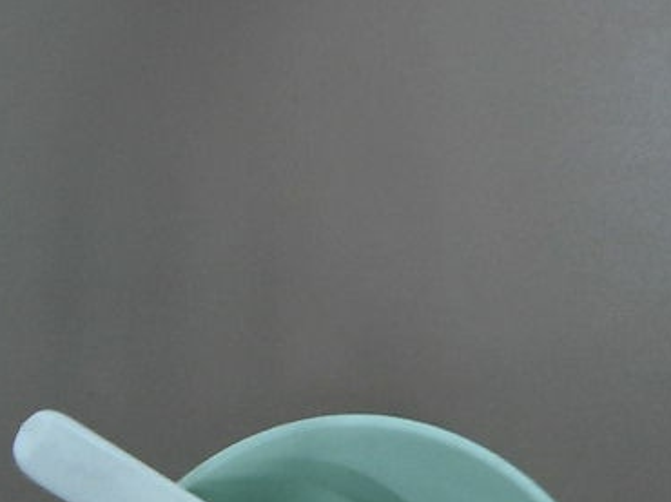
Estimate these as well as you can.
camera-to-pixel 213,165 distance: 12.9 in.
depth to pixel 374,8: 13.6 in.
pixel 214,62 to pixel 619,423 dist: 8.4 in.
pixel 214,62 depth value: 13.8 in.
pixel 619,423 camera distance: 10.0 in.
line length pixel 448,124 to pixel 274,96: 2.8 in.
